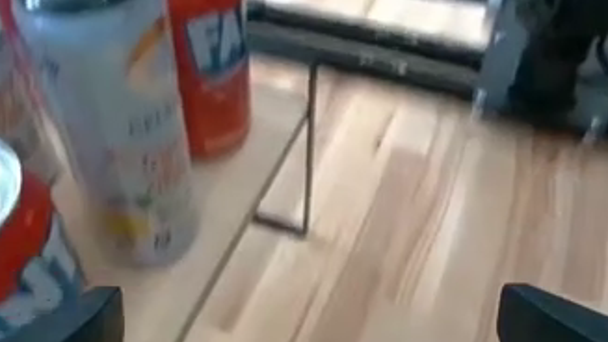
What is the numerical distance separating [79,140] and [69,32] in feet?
0.175

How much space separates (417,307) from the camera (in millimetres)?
474

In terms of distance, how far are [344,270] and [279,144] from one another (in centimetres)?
15.5

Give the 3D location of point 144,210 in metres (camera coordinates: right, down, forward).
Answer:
(-0.076, 0.019, 0.282)

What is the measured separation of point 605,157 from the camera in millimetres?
594

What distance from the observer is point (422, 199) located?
1.810 feet

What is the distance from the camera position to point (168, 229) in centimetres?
30.1

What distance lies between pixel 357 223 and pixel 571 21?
0.832 ft

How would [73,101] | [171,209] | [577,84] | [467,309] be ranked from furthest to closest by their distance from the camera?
[577,84]
[467,309]
[171,209]
[73,101]

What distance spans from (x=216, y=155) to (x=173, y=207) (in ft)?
0.261

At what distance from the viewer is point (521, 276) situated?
497 mm

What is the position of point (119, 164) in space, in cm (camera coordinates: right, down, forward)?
(-8.0, -0.3, 25.6)

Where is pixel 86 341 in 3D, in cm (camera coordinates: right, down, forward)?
(-3.2, 2.5, 8.5)

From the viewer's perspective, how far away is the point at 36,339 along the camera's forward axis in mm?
78

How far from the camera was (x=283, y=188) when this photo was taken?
0.557 meters

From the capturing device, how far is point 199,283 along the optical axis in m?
0.313

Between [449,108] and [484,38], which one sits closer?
[449,108]

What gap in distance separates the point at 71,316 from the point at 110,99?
6.16 inches

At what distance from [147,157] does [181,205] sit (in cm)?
4.7

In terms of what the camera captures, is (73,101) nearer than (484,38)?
Yes

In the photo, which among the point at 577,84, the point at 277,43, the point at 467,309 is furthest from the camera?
the point at 277,43

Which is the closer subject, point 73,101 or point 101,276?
point 73,101

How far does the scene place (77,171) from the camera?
269 mm
